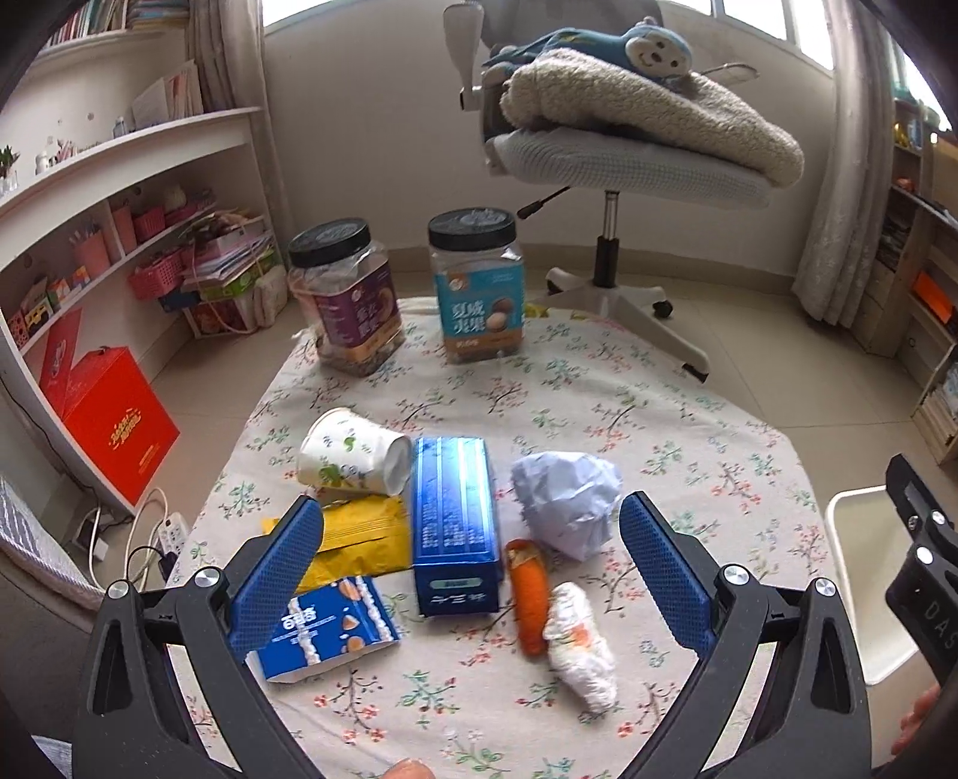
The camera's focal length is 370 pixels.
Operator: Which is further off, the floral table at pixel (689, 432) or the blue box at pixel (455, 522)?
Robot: The floral table.
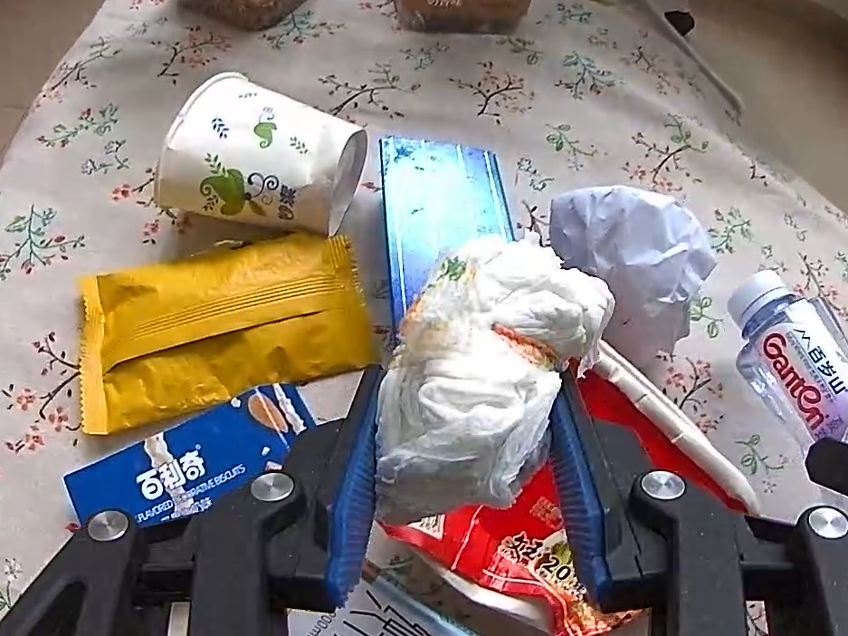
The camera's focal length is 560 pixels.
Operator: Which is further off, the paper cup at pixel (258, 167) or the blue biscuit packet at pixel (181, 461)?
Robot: The paper cup.
